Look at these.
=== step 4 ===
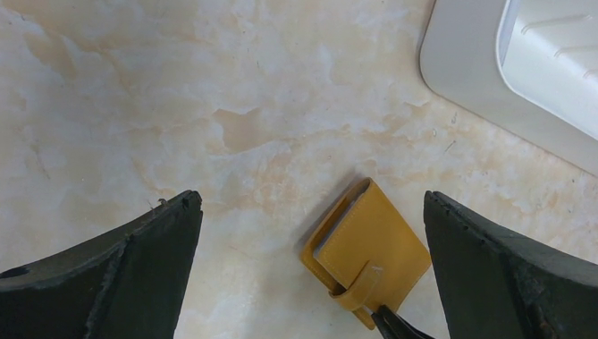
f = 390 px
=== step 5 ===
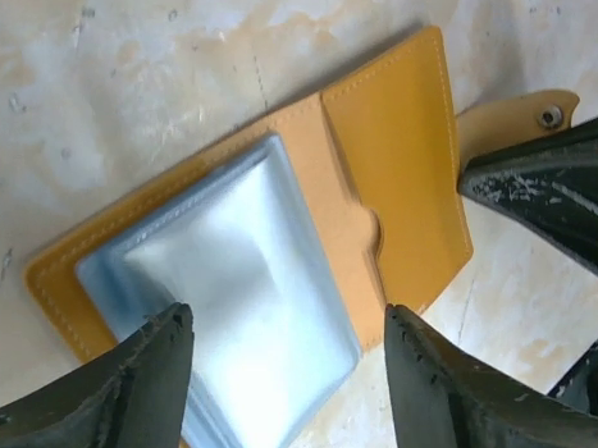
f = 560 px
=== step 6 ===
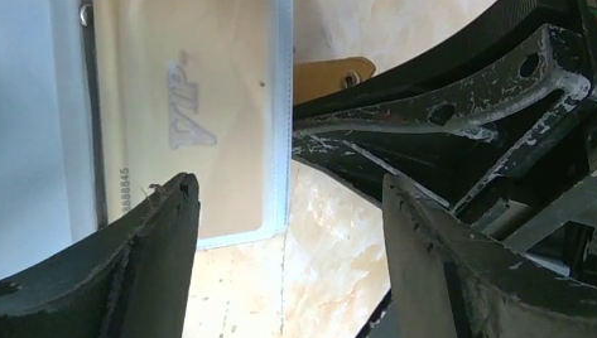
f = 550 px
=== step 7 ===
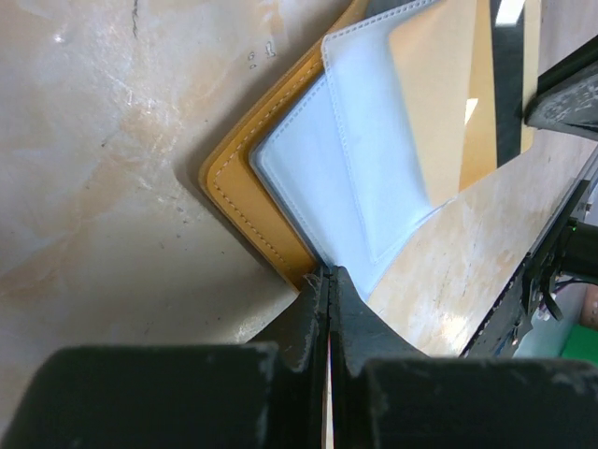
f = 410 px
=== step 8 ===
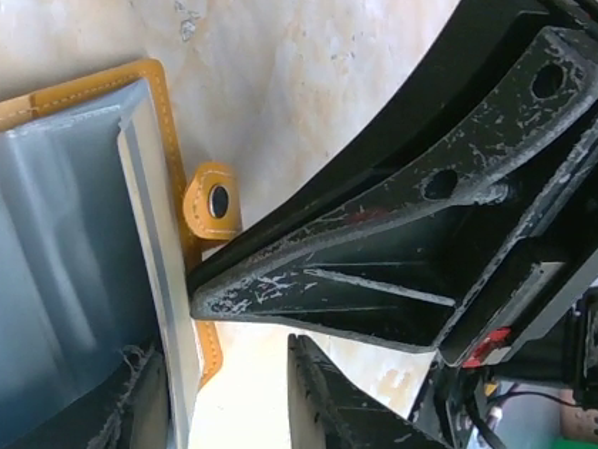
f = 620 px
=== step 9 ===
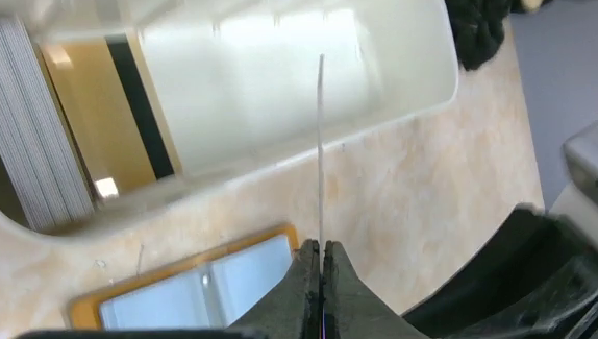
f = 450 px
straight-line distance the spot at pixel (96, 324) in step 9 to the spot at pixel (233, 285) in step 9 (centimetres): 8.8
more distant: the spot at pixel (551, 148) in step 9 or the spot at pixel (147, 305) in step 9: spot at pixel (551, 148) in step 9
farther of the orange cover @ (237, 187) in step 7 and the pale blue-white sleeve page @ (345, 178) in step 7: pale blue-white sleeve page
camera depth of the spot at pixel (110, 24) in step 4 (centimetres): 21.6
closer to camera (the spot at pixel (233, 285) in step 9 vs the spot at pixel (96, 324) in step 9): spot at pixel (96, 324) in step 9
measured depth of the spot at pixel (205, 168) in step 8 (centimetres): 17.3
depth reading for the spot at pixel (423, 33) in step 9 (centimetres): 37.4
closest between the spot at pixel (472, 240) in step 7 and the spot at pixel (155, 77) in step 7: spot at pixel (155, 77) in step 7
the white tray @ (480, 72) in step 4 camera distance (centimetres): 24.8
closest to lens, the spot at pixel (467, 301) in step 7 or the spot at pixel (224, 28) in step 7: spot at pixel (224, 28) in step 7
